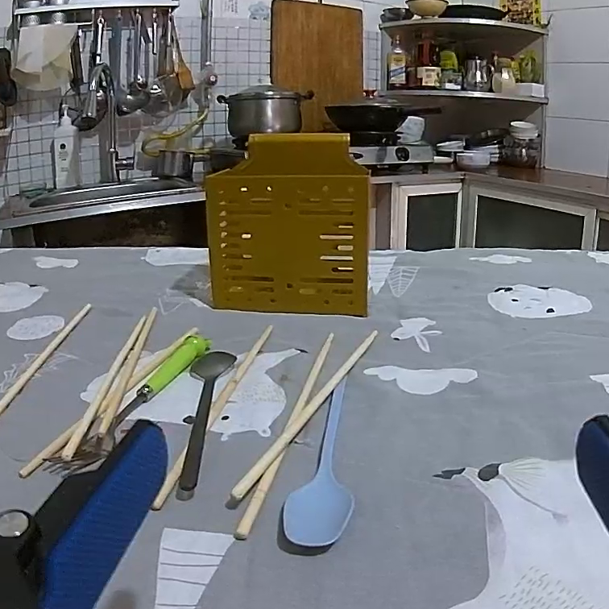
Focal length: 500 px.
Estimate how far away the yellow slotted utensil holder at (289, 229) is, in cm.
46.6
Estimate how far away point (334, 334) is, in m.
0.417
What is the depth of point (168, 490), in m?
0.222
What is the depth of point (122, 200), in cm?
111.2
